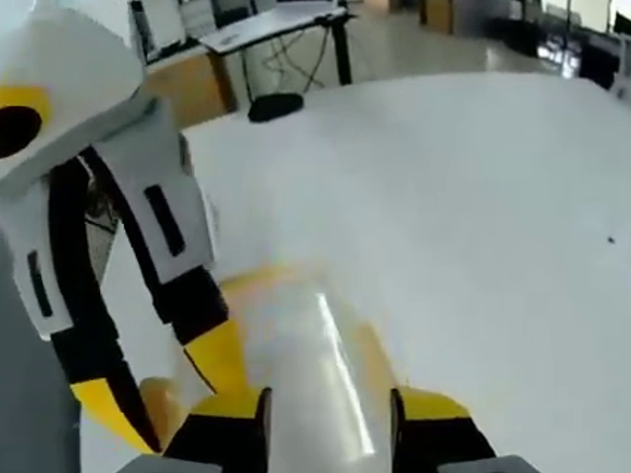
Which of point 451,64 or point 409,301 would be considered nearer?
point 409,301

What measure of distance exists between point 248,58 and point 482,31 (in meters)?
4.556

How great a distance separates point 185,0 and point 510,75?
5.402 metres

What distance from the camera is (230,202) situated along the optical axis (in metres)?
0.365

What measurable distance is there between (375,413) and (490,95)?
0.575m

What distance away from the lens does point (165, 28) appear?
373.9cm

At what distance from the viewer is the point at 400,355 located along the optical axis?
0.210m

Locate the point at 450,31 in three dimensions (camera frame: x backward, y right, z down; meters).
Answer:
(-3.626, 1.975, -3.109)

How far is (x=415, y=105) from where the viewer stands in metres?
0.472

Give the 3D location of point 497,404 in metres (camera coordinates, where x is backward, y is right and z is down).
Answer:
(-0.168, 0.127, 0.116)

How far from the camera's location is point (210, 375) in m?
0.105

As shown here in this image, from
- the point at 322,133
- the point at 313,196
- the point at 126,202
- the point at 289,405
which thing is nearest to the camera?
the point at 126,202

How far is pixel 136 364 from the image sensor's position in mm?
237

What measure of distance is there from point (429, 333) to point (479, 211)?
0.149 m

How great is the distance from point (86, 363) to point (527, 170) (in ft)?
1.470

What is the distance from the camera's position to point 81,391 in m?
0.090

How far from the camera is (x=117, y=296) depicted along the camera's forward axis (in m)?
0.297

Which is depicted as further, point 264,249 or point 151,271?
point 264,249

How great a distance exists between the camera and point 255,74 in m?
0.868

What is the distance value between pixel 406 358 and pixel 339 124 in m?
0.361

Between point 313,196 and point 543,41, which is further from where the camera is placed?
point 543,41

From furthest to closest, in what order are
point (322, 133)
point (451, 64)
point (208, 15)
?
point (208, 15) → point (451, 64) → point (322, 133)

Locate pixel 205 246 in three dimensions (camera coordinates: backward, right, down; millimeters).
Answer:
(-105, -39, 3)
